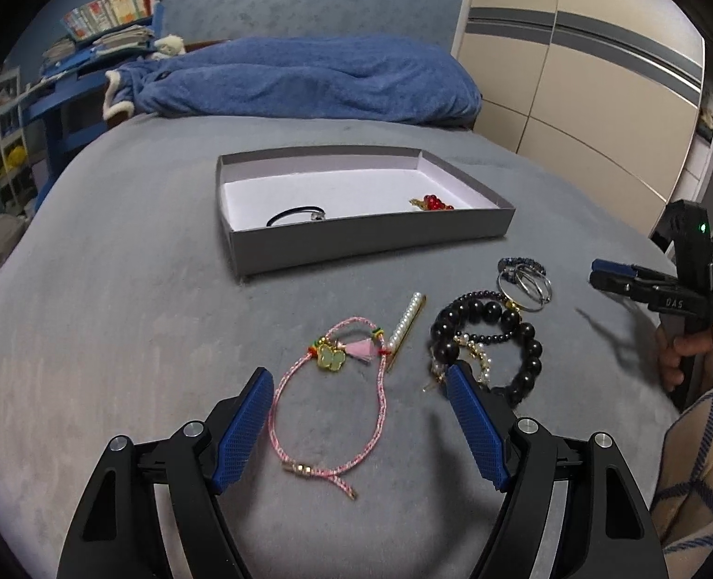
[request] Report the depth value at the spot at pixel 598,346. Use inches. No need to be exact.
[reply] 7 inches or so.
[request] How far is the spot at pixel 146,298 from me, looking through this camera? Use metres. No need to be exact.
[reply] 0.16 metres, roughly.
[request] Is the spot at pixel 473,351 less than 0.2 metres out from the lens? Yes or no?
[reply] Yes.
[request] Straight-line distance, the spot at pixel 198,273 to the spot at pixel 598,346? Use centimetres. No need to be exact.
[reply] About 33 centimetres.
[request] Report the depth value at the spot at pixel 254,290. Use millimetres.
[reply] 182 millimetres.
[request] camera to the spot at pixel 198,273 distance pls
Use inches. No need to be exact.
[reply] The depth is 7 inches.
